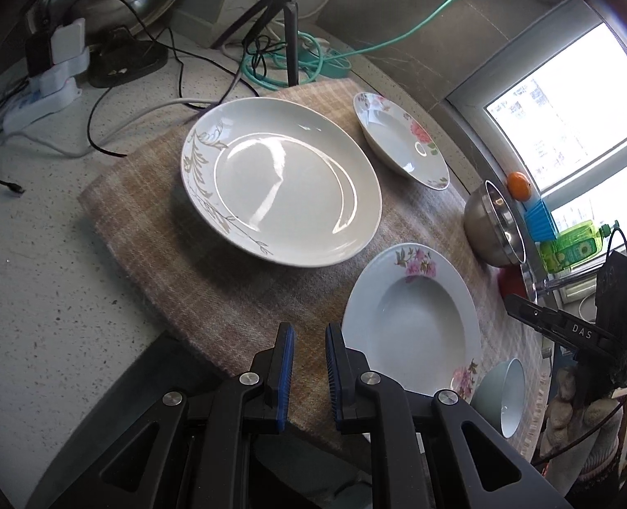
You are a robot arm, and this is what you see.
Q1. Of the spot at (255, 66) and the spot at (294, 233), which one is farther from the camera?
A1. spot at (255, 66)

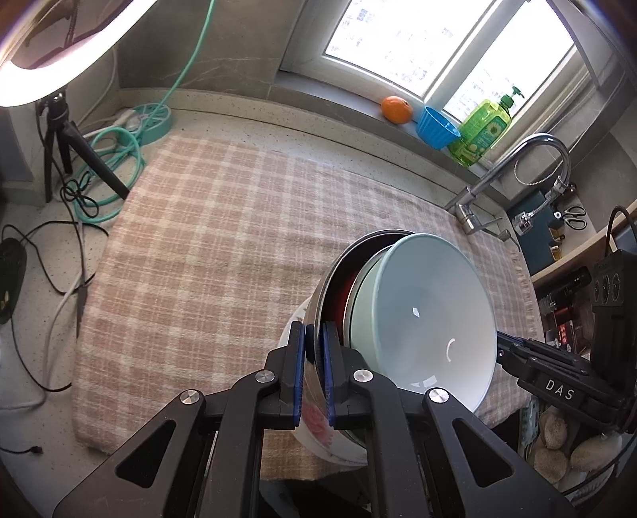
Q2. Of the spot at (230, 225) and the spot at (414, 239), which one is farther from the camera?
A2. spot at (230, 225)

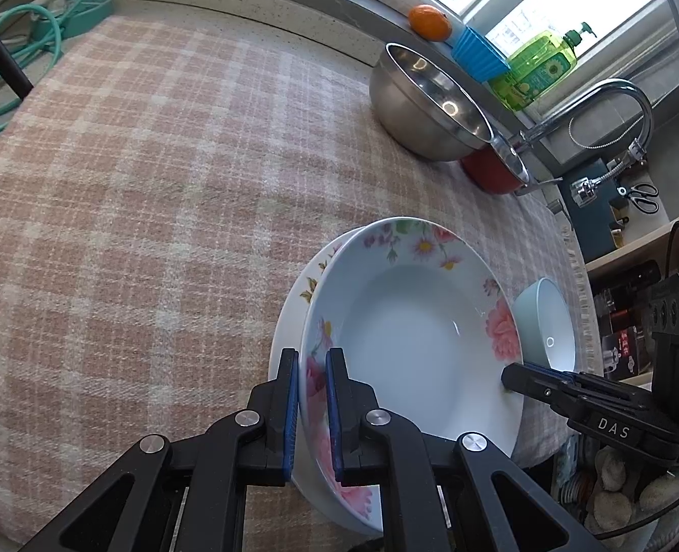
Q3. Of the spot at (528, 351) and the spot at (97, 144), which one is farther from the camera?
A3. spot at (528, 351)

